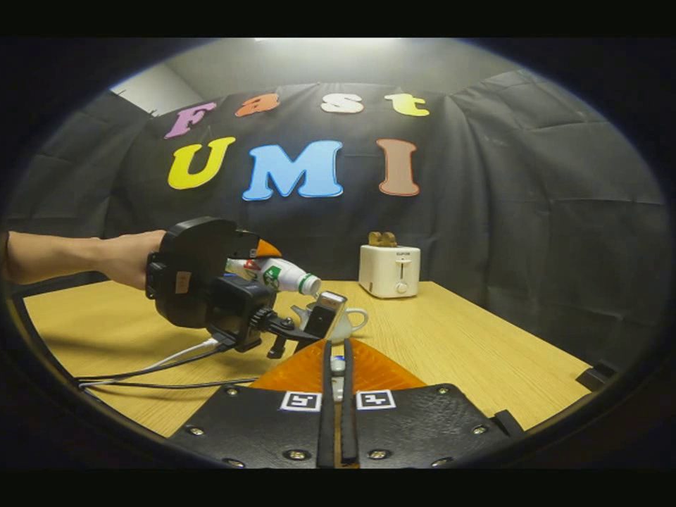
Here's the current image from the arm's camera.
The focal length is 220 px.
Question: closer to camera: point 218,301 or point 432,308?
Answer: point 218,301

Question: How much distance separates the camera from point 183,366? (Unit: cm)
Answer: Its depth is about 17.3 cm.

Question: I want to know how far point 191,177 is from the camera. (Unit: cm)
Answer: About 64.0 cm from the camera.

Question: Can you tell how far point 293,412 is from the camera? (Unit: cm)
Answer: 5.2 cm, roughly.

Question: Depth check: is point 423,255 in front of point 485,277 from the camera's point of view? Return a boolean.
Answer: false

